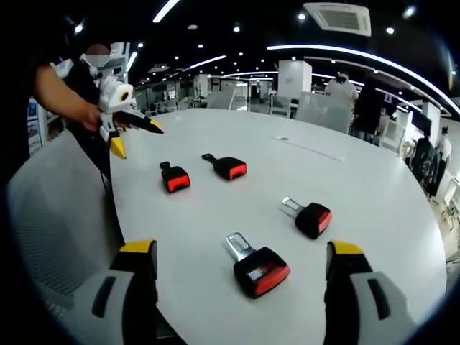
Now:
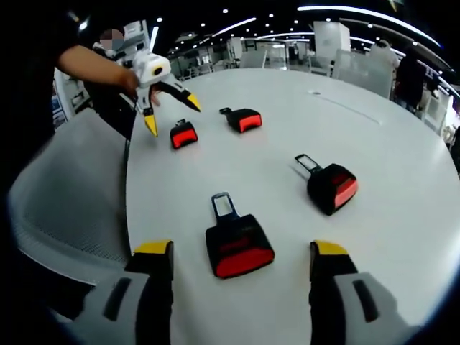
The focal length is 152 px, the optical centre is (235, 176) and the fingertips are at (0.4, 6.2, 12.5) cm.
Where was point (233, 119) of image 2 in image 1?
[220, 167]
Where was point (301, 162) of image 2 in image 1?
[287, 204]
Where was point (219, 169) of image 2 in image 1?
[220, 213]
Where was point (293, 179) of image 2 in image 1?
[282, 217]
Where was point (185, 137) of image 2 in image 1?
[179, 182]
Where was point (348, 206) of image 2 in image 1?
[326, 231]
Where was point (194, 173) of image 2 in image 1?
[197, 217]
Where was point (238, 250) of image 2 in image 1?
[264, 273]
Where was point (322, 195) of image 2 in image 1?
[308, 226]
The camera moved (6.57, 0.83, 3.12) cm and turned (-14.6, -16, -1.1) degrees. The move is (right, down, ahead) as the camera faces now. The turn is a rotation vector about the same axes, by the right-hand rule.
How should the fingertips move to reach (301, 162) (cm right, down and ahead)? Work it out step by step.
Same point in image 1: (287, 204)
Lens distortion: small
Without the rotation = (287, 204) rotated by (14.6, 16, 1.1) degrees = (339, 167)
Parallax in x = 339 - 301 = 38 px
Pixels from centre = 339 - 235 = 104 px
Depth = (focal length · move right - pixels from centre · move ahead) / parallax = (152 · 6.57 - 104 · 3.12) / 38 = (998.64 - 324.48) / 38 = 674.16 / 38 = 17.7 cm
Right of the camera ≈ 8.4 cm
Down from the camera ≈ -1.7 cm
From the fingertips = (right, down, depth) - fingertips = (8.4, -1.7, 17.7) - (0.4, 6.2, 12.5) = (8.0, -7.9, 5.2) cm
Between the fingers? no
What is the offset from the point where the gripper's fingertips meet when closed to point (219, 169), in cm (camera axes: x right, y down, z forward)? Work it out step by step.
Same point in image 1: (220, 213)
Lens distortion: small
Without the rotation = (220, 213) rotated by (14.6, 16, 1.1) degrees = (263, 174)
Parallax in x = 263 - 219 = 44 px
Pixels from centre = 263 - 235 = 28 px
Depth = (focal length · move right - pixels from centre · move ahead) / parallax = (152 · 6.57 - 28 · 3.12) / 44 = (998.64 - 87.36) / 44 = 911.28 / 44 = 20.7 cm
Right of the camera = (x - centre x) · depth / focal length = (219 - 235) · 20.7 / 152 = -2.2 cm
Down from the camera = (y - centre y) · depth / focal length = (169 - 176) · 20.7 / 152 = -1.0 cm
From the fingertips = (right, down, depth) - fingertips = (-2.2, -1.0, 20.7) - (0.4, 6.2, 12.5) = (-2.6, -7.2, 8.2) cm
Between the fingers? no
